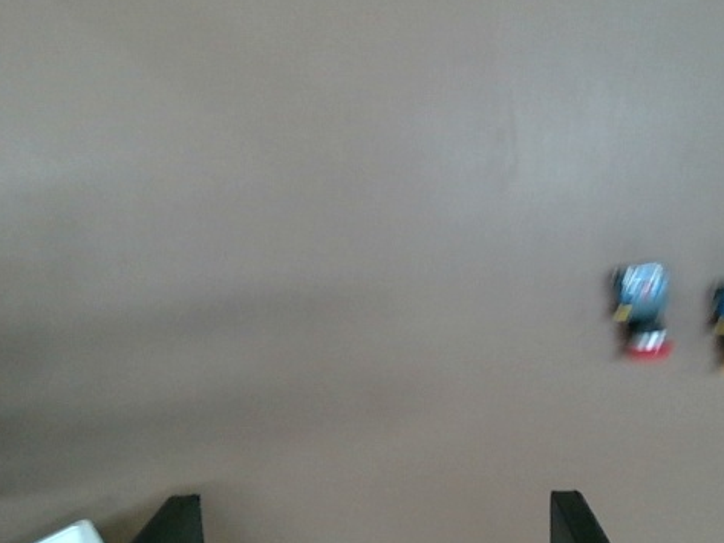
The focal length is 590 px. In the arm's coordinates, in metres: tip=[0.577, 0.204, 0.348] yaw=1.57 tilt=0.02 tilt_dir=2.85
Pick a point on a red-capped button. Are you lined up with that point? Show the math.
Red-capped button: at (640, 309)
Where the gripper would land: (396, 318)
Offset right in the picture ~ 0.203 m
Offset up in the picture ~ 0.008 m
Picture right, in the arm's axes = (cos(yaw), sin(yaw)) = (cos(1.57), sin(1.57)) = (0.001, 1.000)
Picture up, in the arm's axes = (-sin(yaw), cos(yaw)) = (-1.000, 0.001)
Move = offset right * picture right + offset up * picture up = 0.203 * (0.001, 1.000) + 0.008 * (-1.000, 0.001) = (-0.008, 0.203) m
New position = tip + move = (0.577, 0.204) + (-0.008, 0.203) = (0.569, 0.407) m
Length of the move = sqrt((-0.008)**2 + 0.203**2) = 0.203 m
Lined up (within 0.02 m)? 0.203 >= 0.02, so no
